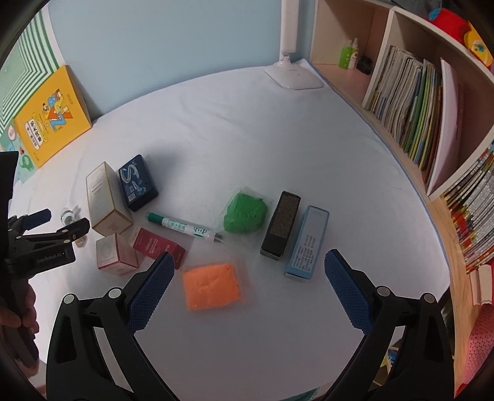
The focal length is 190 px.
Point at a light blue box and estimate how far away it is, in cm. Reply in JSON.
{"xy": [307, 243], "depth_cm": 19.1}
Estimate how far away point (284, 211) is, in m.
0.212
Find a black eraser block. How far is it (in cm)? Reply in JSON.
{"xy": [281, 223], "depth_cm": 20.6}
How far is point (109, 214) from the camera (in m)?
0.192
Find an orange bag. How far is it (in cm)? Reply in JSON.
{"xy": [211, 285], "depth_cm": 18.7}
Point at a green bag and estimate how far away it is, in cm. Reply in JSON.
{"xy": [245, 212], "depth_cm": 22.6}
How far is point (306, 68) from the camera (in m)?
0.422
